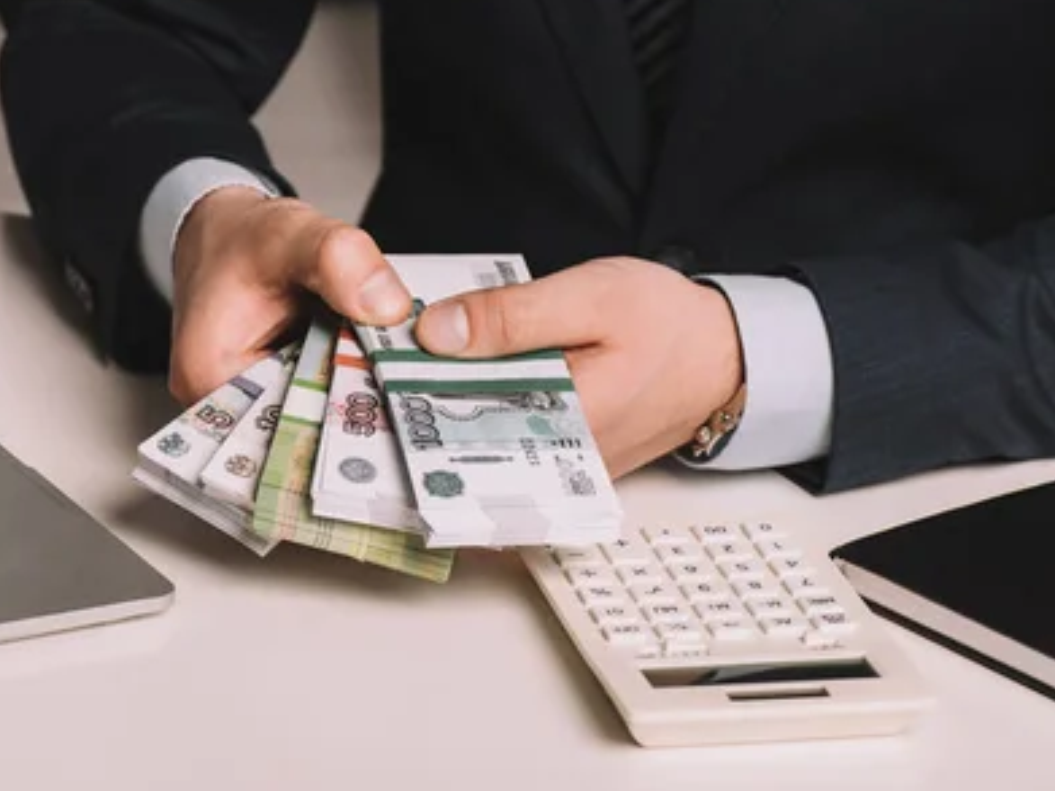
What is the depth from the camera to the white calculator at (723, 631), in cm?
133.3
